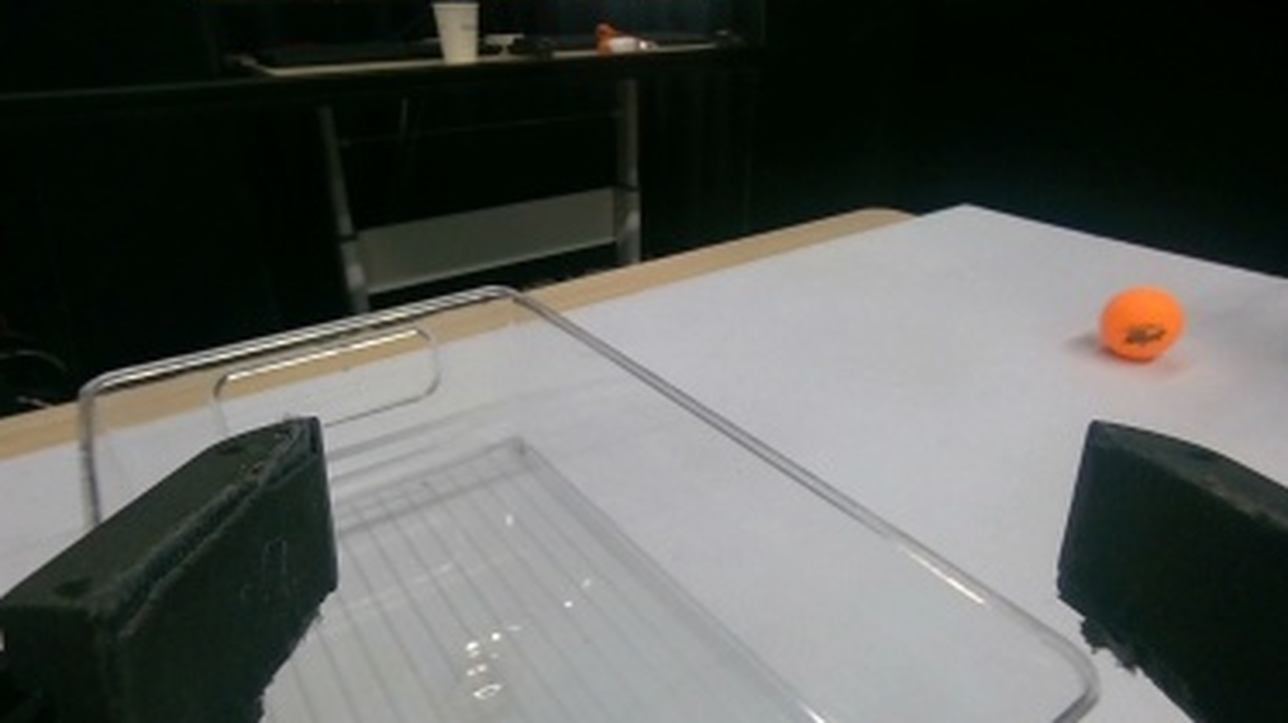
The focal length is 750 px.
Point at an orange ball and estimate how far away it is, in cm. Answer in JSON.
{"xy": [1138, 332], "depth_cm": 40.9}
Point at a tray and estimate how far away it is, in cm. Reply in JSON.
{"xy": [631, 628], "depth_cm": 25.0}
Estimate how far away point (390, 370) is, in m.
0.417
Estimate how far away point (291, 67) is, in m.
1.289
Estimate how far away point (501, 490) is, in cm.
31.7
